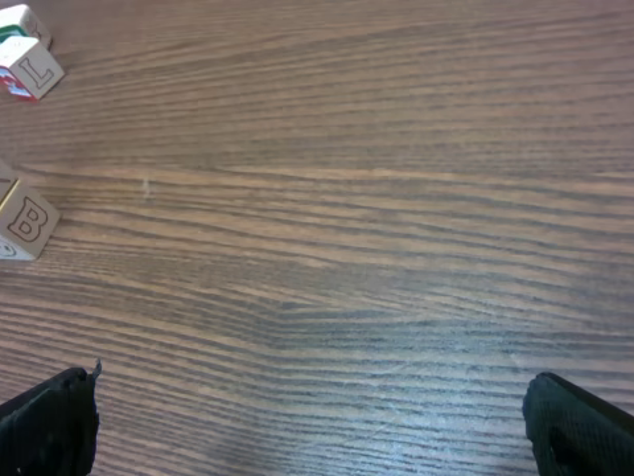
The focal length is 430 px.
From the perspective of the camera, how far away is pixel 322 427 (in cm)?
14.7

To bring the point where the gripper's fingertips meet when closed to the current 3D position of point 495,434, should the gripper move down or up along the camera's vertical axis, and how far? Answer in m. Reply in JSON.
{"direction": "down", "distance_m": 0.028}

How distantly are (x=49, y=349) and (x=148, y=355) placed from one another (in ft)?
0.162

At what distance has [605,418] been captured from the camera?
7.0cm

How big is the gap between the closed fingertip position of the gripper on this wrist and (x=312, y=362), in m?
0.067

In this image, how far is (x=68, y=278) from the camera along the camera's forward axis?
0.208 m

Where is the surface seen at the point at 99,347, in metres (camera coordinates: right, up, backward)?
(-0.093, -0.047, -0.183)

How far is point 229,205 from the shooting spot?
0.697 ft

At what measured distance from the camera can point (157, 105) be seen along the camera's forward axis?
272 mm

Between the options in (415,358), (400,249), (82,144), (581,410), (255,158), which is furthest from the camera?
(82,144)

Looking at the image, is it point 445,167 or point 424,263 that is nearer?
point 424,263

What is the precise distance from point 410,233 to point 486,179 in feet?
0.145

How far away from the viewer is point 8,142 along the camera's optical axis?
0.931ft

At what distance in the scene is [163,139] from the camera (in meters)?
0.252

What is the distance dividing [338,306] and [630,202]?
4.89 inches

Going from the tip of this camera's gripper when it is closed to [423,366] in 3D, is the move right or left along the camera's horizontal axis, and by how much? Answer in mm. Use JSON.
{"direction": "right", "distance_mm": 37}

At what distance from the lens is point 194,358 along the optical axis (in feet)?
0.562

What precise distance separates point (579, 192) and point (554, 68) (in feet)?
0.271

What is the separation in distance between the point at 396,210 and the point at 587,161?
85 mm

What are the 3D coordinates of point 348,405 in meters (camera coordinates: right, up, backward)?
(0.011, -0.058, -0.150)

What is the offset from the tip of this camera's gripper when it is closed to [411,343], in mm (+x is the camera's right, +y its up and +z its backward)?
(34, -4, -62)

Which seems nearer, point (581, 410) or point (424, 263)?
point (581, 410)

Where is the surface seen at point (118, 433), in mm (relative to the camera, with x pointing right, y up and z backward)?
(-75, -73, -161)

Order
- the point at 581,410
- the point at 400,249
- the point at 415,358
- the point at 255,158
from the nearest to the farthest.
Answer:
the point at 581,410 → the point at 415,358 → the point at 400,249 → the point at 255,158

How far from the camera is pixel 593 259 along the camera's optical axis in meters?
0.160

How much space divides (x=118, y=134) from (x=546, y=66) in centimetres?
24.7

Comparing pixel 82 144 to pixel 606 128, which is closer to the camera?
pixel 606 128
